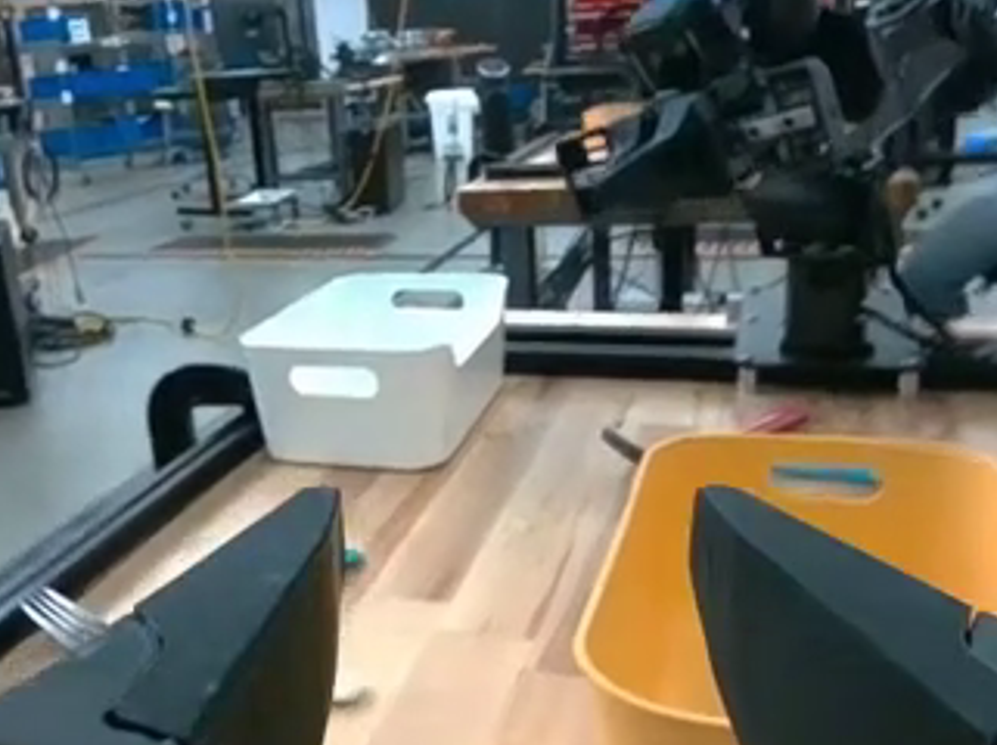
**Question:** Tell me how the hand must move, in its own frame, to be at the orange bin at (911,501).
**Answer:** Right 18.8 cm, down 14.4 cm, forward 27.9 cm.

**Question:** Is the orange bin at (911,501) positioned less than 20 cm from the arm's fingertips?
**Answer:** No.

